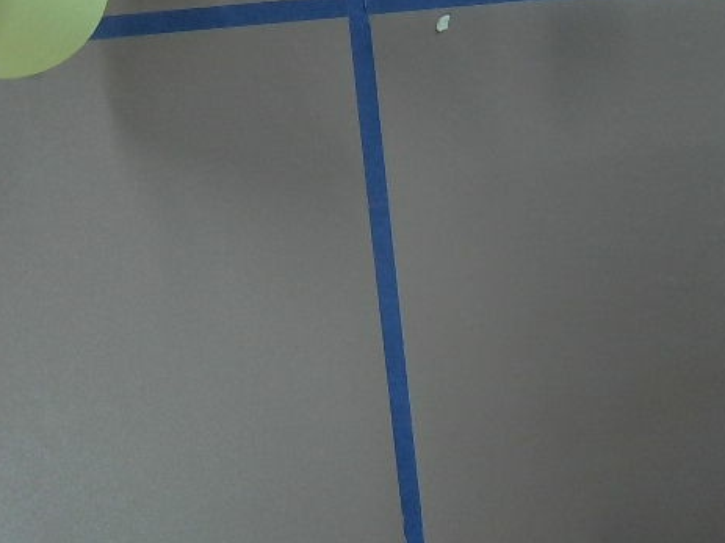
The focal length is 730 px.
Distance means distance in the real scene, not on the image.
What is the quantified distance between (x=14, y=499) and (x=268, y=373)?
0.447ft

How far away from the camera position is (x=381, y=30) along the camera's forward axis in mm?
337

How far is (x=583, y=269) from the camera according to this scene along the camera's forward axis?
1.182ft

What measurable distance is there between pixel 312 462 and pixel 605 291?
0.169 meters

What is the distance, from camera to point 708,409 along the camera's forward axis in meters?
0.375

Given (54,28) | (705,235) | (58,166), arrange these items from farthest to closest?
(705,235)
(58,166)
(54,28)

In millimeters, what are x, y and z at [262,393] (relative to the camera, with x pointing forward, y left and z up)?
(361, 49, -60)

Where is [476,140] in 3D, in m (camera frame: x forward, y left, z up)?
(0.347, -0.055, 0.063)

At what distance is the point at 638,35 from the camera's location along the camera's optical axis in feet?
1.127

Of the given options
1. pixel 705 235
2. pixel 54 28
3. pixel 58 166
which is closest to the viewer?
pixel 54 28

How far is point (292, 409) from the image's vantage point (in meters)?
0.363

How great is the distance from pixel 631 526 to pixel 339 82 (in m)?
0.273

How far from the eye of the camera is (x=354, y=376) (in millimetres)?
362

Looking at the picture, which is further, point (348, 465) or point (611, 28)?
point (348, 465)

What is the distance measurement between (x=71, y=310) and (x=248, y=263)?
0.085 metres

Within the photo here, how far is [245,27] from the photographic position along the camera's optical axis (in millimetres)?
333

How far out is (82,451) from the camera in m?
0.360

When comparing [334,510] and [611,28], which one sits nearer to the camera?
[611,28]

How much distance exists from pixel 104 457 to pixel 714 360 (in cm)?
30.9

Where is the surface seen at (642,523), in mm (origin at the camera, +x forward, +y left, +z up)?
(383, -147, -132)

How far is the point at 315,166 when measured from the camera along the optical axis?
1.132 feet

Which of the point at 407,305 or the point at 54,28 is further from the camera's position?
the point at 407,305

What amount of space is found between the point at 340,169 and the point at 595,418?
0.595 ft
